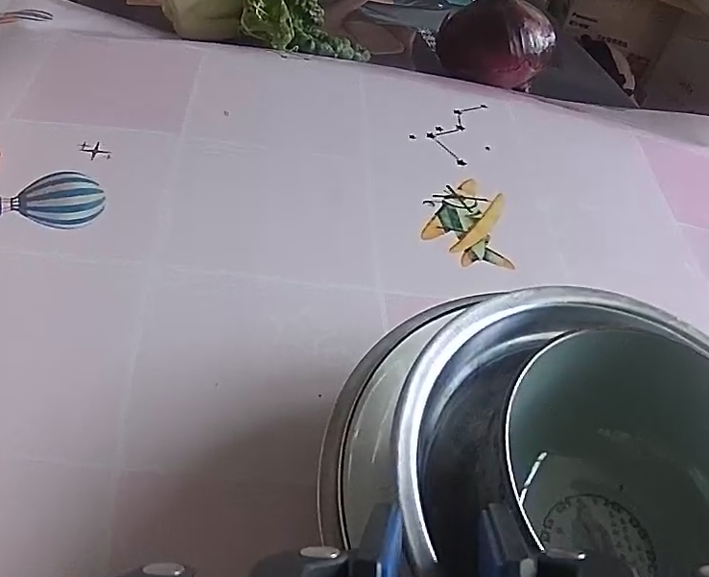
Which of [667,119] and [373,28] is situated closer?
[667,119]

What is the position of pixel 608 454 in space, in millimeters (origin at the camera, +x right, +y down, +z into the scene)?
(84, 55, 222)

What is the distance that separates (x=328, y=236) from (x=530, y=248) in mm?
109

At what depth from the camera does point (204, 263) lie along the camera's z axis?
1.012 feet

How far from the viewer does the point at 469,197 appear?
390mm

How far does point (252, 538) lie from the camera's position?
223 millimetres

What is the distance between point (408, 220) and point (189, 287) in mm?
121

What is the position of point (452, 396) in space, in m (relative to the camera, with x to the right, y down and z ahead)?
(0.026, 0.029, 0.188)

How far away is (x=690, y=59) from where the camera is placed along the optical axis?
1050mm

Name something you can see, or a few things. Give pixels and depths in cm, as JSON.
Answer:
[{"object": "red cabbage", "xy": [498, 36], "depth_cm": 56.3}, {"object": "pink tablecloth", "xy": [52, 324], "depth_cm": 26.7}, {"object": "steel bowl", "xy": [421, 458], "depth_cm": 17.3}, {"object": "pale green ceramic bowl", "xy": [666, 448], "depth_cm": 21.8}, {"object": "wider metal dish", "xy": [351, 458], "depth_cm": 18.4}]

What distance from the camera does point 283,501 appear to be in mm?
235

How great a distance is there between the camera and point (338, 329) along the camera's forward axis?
298mm

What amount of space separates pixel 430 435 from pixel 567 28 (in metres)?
1.600

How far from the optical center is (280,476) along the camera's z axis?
9.54 inches

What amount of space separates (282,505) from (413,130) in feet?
0.857

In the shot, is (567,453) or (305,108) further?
(305,108)

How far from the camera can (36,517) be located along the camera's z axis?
20.9cm
